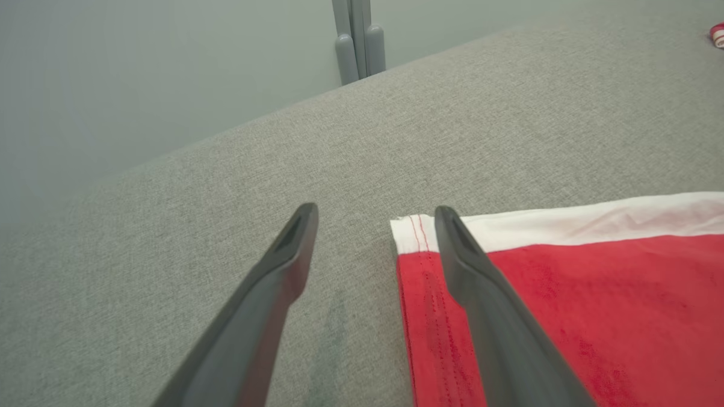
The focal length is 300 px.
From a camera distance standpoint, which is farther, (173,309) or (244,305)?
(173,309)

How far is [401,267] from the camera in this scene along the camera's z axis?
14.6 centimetres

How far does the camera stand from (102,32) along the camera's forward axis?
417mm

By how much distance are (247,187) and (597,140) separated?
0.262 metres

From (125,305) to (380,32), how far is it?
643mm

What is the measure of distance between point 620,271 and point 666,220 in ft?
0.157

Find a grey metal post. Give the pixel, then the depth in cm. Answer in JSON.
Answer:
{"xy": [354, 35], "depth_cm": 60.8}

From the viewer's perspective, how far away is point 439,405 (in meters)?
0.121

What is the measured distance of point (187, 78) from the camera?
0.517 meters

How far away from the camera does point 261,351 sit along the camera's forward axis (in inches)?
2.57

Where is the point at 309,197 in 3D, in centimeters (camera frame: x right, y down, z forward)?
(-3.6, -0.4, 20.4)

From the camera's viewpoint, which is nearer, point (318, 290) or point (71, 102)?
point (318, 290)

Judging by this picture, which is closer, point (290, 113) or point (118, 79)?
point (290, 113)

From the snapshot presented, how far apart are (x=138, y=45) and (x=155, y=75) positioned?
5.2 centimetres

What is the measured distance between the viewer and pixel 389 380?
13.9 cm

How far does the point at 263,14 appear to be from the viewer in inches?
19.67

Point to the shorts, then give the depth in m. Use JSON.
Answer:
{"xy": [613, 305], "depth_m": 0.133}

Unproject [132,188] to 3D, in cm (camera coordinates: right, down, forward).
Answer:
(-18.5, -1.2, 23.3)

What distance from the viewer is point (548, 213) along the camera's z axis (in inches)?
6.37
